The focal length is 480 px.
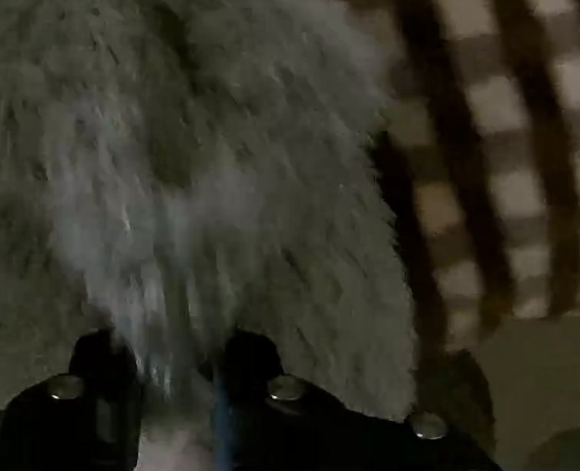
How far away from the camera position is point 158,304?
10.3 cm

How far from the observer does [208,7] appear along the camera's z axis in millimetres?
105

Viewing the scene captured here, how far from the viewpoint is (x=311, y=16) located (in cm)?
11.7

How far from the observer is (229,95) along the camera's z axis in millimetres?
108

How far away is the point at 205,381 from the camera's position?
108 mm

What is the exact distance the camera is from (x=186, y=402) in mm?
106

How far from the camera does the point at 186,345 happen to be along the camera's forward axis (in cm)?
10.6

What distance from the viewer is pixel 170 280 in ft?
0.340

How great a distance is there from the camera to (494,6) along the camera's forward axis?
11.9 cm
